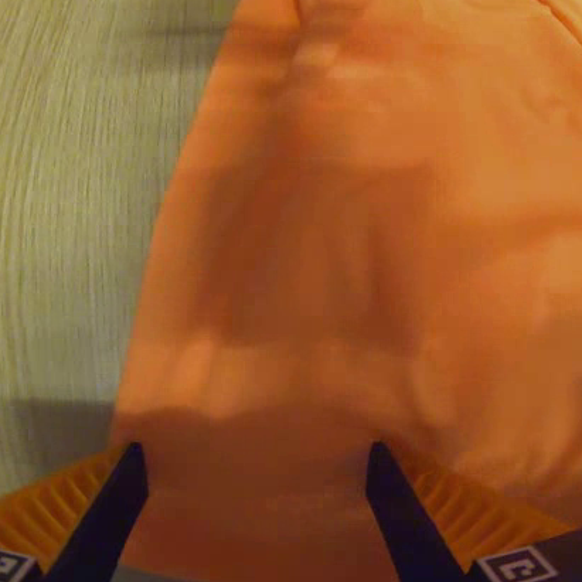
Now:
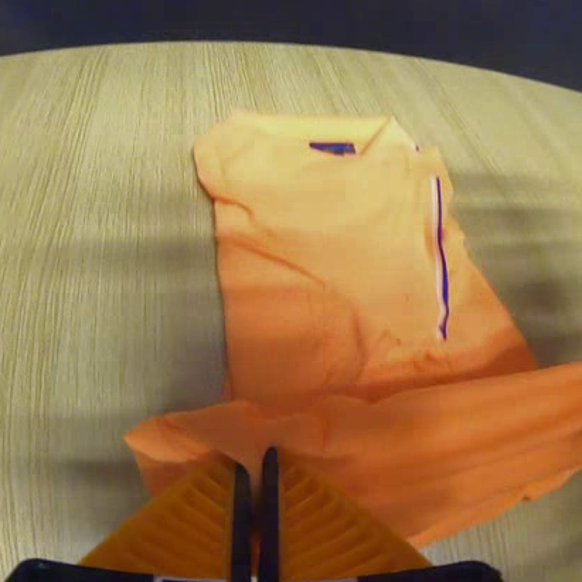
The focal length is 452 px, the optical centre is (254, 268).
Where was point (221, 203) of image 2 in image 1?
out of view
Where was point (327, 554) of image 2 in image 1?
on the gripper
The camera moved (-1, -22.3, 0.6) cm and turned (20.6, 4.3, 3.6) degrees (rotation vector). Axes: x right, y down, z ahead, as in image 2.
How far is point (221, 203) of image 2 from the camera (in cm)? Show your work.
Match in image 1: out of view, so can't triangulate
Depth by eye ≈ 32.1 cm
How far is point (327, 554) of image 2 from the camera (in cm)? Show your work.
Match in image 1: it moves with the camera, so can't triangulate
Depth by eye ≈ 8.5 cm
